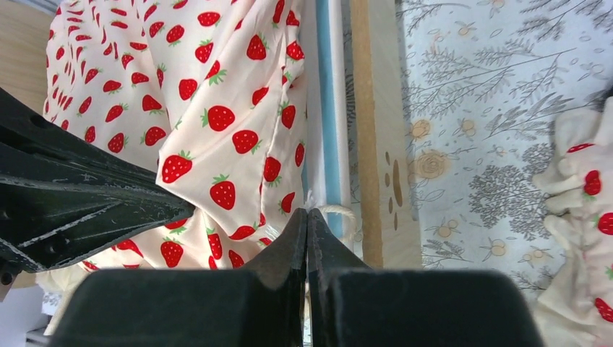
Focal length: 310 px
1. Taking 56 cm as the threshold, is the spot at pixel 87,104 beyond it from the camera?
nope
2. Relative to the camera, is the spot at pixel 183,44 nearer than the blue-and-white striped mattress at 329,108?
yep
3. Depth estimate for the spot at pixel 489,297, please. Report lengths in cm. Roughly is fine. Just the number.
3
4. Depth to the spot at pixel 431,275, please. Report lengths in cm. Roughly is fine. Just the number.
3
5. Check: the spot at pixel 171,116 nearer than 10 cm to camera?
nope
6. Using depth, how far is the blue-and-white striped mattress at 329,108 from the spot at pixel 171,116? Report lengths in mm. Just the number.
122
